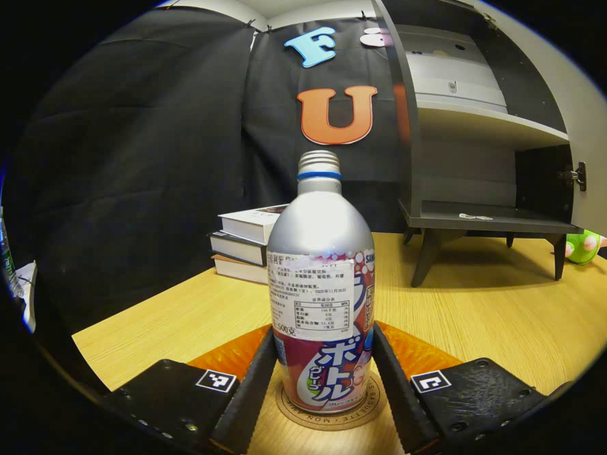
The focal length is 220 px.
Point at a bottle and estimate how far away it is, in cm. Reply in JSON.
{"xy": [322, 244], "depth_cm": 9.4}
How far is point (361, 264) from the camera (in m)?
0.099
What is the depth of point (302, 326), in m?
0.091
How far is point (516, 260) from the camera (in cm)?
39.1
